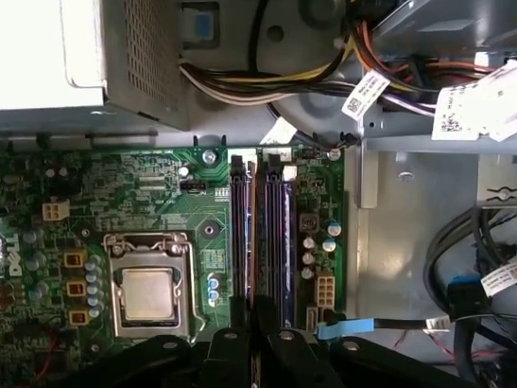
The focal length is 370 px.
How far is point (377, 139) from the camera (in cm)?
20.0
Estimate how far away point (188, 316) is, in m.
0.229
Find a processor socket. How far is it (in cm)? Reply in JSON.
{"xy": [152, 264], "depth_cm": 22.4}
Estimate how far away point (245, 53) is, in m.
0.219
